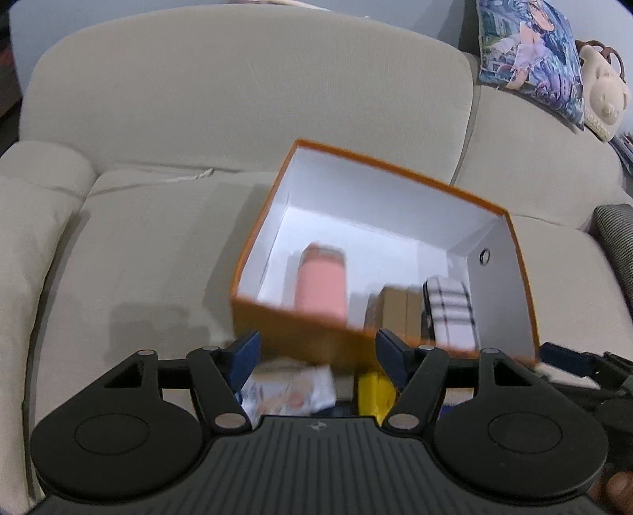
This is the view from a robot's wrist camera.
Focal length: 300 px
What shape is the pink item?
Roughly cylindrical
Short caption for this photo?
Gripper facing an open box on a sofa
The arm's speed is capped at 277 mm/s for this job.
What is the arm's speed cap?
The arm's speed is capped at 277 mm/s.
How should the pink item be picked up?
Reach in from above and grip its sides gently, keeping clear of the box walls.
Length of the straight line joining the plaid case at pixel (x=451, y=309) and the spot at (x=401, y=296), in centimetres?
6 centimeters
